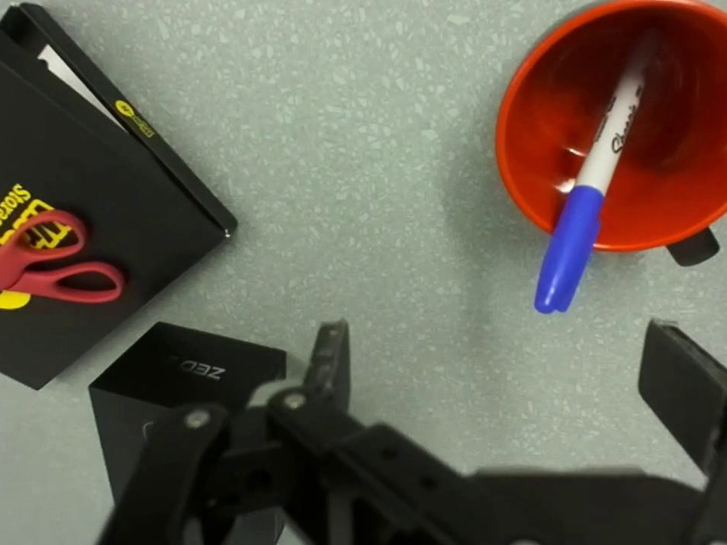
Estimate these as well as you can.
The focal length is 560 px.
Input: i need the depth for the pen located at (602,162)
Answer in centimetres.
Output: About 21.0 cm
Input: Guess how far the spot at (222,173) is from the lens. Answer in centimetres.
Output: About 34.4 cm
Input: Which is nearer in depth, the spot at (248,357) or the spot at (607,338)?
Output: The spot at (607,338)
Input: When you look at this picture and think about how far things are from the camera, which would you say is nearer, the spot at (163,466) or the spot at (461,278)?
Output: The spot at (163,466)
Input: Let me check the distance from the spot at (250,129) to the pen located at (602,162). Answer in centimetres.
Output: About 19.9 cm
